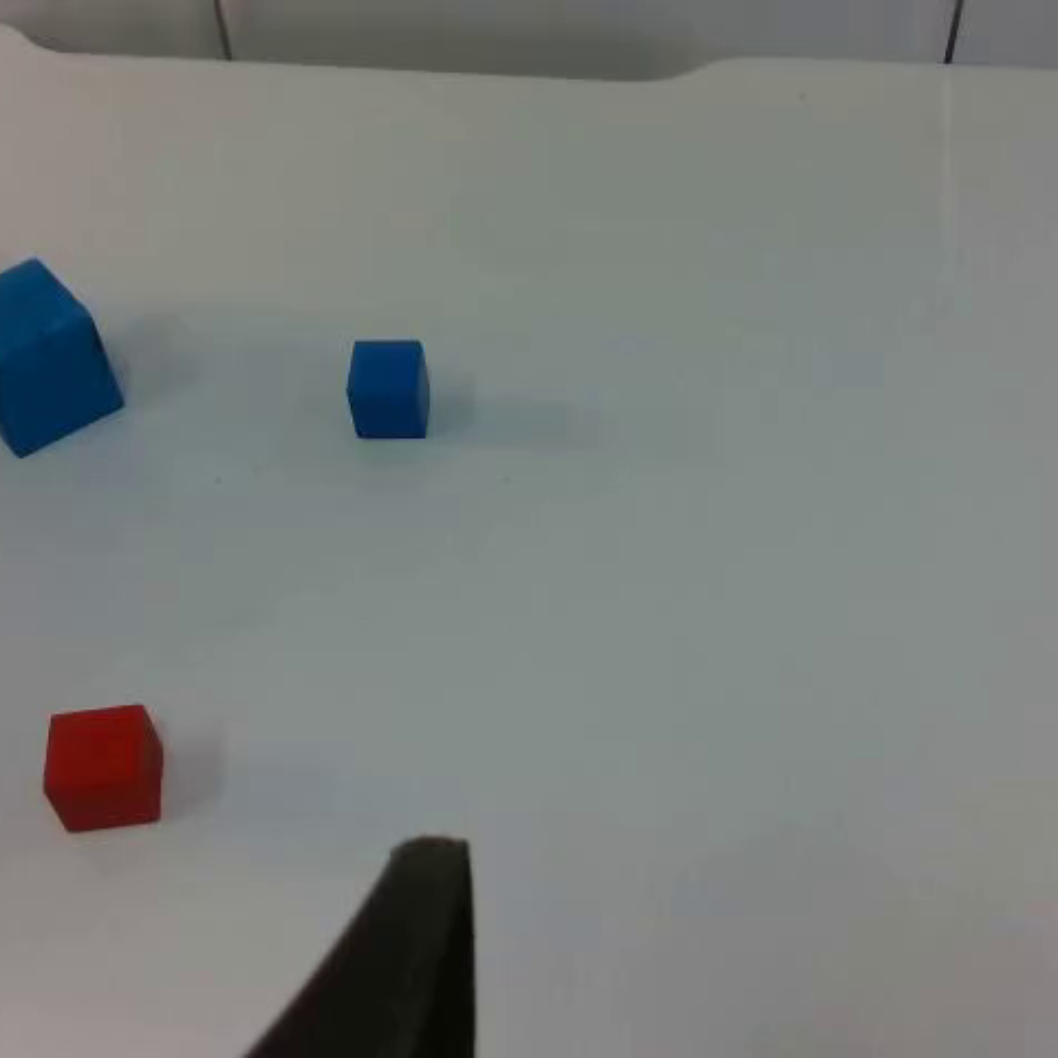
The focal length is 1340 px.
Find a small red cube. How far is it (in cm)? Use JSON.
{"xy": [104, 770], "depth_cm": 42.5}
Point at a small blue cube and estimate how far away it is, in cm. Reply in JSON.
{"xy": [391, 391], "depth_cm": 53.3}
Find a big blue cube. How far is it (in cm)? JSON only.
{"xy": [29, 358], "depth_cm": 52.7}
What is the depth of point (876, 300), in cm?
60.2
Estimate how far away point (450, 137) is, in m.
0.70
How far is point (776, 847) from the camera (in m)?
0.43
